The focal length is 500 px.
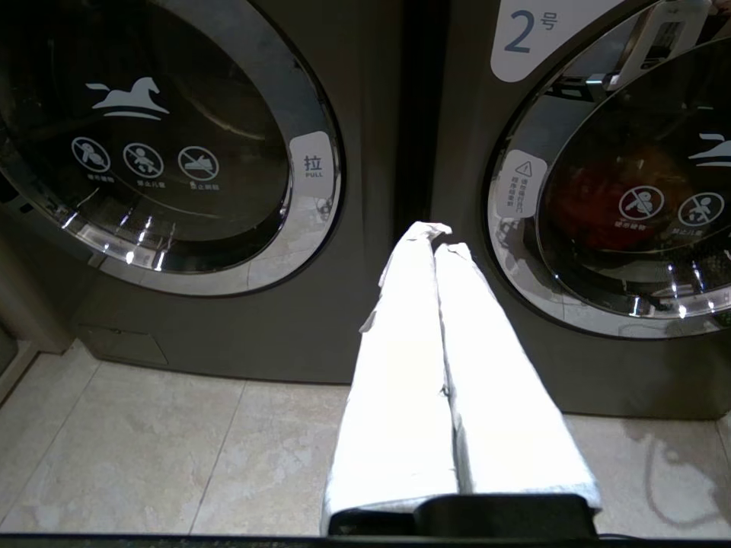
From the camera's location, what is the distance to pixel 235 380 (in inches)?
44.54

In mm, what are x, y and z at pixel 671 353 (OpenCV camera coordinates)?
(537, 140, 849)

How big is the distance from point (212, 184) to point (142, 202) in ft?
0.422

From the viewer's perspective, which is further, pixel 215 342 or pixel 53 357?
pixel 53 357

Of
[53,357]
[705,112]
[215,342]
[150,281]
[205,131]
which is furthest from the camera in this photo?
[53,357]

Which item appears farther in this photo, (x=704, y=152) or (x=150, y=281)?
(x=150, y=281)

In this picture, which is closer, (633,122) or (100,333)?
(633,122)

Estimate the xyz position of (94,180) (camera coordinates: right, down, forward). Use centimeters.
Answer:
(-39.6, -13.6, 74.5)

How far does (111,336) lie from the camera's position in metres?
1.054

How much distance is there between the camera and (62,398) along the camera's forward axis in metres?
1.115

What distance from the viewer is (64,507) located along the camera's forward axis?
960 mm

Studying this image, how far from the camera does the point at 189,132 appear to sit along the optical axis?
66.7 centimetres

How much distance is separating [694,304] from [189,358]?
3.121 ft

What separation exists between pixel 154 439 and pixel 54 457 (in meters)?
0.193

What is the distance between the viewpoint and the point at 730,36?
0.480 meters

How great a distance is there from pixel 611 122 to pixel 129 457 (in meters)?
1.043

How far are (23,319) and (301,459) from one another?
2.129 ft

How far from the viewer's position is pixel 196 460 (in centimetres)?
101.3

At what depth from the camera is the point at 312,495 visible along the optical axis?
3.128ft

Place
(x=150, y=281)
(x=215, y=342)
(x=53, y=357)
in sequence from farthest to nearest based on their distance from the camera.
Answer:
(x=53, y=357) → (x=215, y=342) → (x=150, y=281)

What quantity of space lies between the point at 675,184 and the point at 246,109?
548 millimetres

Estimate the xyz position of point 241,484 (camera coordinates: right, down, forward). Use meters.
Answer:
(-0.241, 0.410, 0.976)

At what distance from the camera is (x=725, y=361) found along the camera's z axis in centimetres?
85.1
